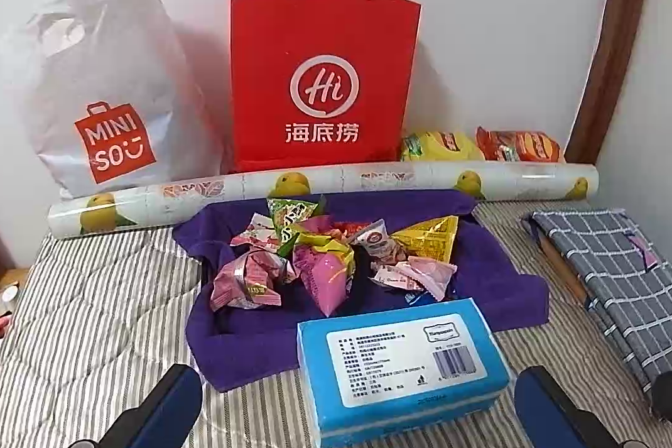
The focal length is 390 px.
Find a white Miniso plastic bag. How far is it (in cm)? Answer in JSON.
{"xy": [112, 105], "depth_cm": 34.7}
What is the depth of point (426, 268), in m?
0.375
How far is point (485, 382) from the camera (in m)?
0.276
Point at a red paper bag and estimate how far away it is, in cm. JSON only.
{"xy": [321, 62], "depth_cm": 41.7}
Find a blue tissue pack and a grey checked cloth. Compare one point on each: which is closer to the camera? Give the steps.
Blue tissue pack: pixel (404, 368), depth ~ 27.7 cm
Grey checked cloth: pixel (639, 303), depth ~ 40.1 cm
Comparison: 27.7 < 40.1
Closer: blue tissue pack
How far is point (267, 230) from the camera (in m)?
0.419
